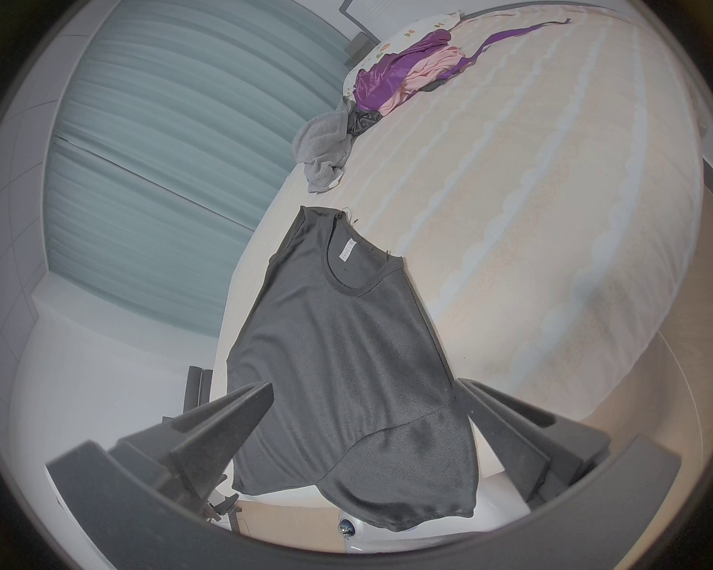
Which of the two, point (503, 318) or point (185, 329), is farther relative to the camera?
point (185, 329)

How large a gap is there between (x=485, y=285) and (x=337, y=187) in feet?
1.194

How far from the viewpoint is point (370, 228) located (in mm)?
256

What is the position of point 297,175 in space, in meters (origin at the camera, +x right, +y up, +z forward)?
(-0.279, 0.520, 0.845)

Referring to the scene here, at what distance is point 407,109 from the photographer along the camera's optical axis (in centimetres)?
30.8

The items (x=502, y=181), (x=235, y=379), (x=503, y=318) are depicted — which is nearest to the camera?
(x=503, y=318)

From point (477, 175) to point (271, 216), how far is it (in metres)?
0.986

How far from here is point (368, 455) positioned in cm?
13.6

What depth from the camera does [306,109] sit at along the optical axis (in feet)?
3.672

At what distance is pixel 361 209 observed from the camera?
28.9 centimetres

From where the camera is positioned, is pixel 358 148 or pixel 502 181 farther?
pixel 358 148

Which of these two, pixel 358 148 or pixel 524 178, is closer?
pixel 524 178

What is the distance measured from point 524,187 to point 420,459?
22.4 cm

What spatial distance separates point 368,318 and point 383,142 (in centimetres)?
33.3

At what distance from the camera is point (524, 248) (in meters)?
0.111

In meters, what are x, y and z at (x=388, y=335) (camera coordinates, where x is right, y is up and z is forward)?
(0.029, -0.046, 0.176)

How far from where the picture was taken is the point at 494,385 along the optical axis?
0.100 metres

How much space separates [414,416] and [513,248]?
14.2cm

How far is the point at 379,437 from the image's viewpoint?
136mm

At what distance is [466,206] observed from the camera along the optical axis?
158 millimetres

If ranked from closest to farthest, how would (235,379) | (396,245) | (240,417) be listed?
(240,417)
(396,245)
(235,379)

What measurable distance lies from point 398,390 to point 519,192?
0.188 m

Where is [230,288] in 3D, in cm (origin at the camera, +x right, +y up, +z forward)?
(-89.5, -2.3, 125.9)
